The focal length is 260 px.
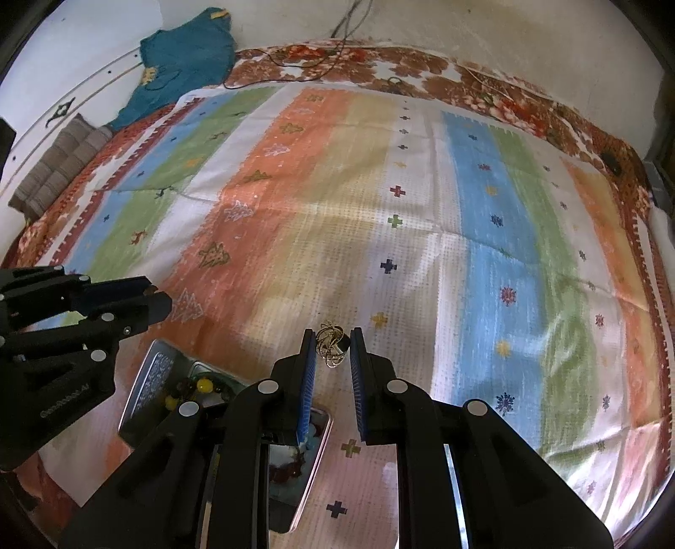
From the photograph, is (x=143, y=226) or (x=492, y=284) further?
(x=143, y=226)

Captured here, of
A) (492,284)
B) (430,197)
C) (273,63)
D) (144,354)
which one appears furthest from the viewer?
(273,63)

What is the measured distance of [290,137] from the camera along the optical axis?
38.1 centimetres

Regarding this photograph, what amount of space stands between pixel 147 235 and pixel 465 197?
43.7 centimetres

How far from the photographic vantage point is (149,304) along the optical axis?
0.11 meters

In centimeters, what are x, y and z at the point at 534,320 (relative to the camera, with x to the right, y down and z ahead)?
(22.1, 4.9, 22.5)

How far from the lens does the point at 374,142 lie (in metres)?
0.37

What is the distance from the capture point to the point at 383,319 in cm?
23.2

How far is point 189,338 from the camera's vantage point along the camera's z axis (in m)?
0.22

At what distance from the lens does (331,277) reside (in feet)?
0.84

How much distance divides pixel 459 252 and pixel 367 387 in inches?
8.93

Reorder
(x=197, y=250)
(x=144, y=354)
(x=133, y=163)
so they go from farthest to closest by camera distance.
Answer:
1. (x=133, y=163)
2. (x=197, y=250)
3. (x=144, y=354)

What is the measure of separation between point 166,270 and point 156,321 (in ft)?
0.55

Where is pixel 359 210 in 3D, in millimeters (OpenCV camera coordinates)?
(26, -76, 294)

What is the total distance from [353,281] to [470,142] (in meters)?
0.38

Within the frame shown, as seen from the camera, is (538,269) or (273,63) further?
(273,63)

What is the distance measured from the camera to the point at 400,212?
0.958 feet

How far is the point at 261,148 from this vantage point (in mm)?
368

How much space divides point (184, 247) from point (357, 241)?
0.669 ft

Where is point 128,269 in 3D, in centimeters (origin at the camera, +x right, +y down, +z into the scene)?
(-26.8, -0.8, 25.4)

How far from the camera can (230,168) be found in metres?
0.34

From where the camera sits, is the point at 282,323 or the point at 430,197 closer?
the point at 282,323
